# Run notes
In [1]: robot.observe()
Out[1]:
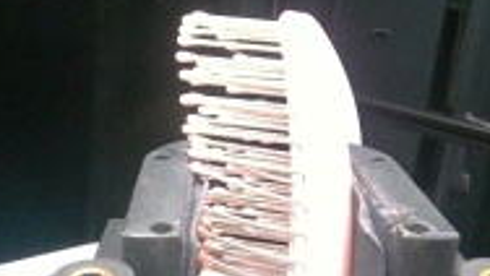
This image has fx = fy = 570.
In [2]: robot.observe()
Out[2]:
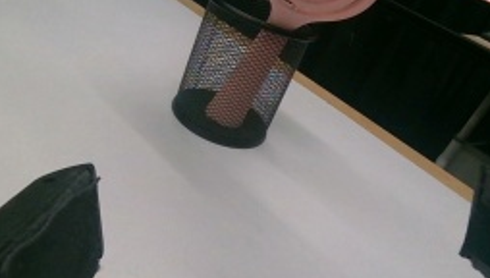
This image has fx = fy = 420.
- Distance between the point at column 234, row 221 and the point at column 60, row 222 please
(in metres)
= 0.19
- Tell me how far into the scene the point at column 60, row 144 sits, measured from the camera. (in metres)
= 0.26
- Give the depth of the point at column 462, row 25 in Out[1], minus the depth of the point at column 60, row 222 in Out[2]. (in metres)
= 1.35
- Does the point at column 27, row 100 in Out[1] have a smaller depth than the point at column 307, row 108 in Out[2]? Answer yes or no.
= No.
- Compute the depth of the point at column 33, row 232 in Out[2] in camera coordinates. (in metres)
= 0.06
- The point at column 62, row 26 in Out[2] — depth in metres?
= 0.40
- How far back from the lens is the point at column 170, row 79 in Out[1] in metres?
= 1.38
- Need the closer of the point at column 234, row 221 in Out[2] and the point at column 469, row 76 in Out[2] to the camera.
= point at column 234, row 221 in Out[2]
